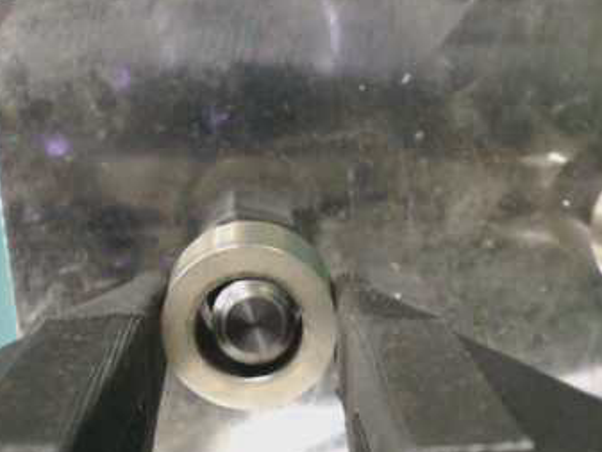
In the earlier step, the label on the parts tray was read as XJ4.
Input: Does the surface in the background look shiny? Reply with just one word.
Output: Yes
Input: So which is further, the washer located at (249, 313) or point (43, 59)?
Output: point (43, 59)
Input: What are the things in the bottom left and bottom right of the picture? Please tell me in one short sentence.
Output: They are the dark fingers of the gripper.
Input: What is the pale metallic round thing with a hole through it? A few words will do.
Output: A thick metal ring
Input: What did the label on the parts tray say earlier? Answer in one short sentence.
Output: The label on the parts tray said XJ4.
